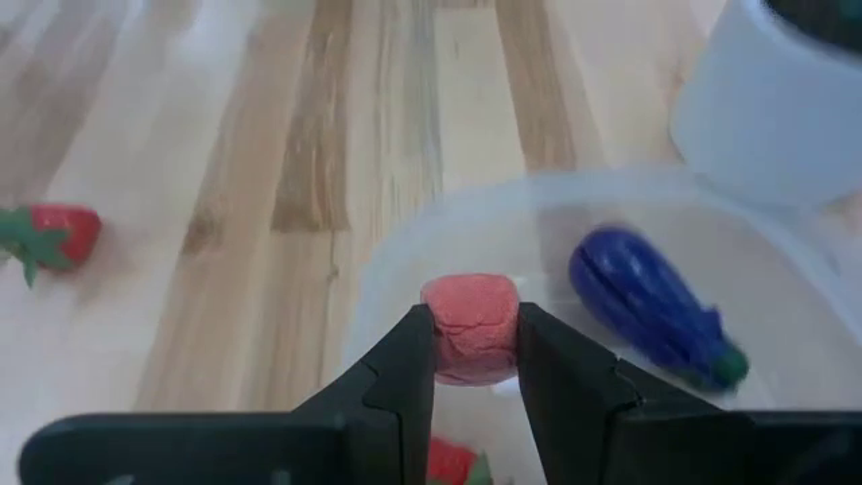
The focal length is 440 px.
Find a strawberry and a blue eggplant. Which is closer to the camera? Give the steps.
Strawberry: at (49, 231), depth ~ 19.3 cm
Blue eggplant: at (639, 298), depth ~ 15.4 cm
Compare the depths: 15.4 < 19.3
Answer: blue eggplant
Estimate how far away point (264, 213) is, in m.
0.224
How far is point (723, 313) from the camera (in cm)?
18.2
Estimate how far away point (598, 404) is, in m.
0.062
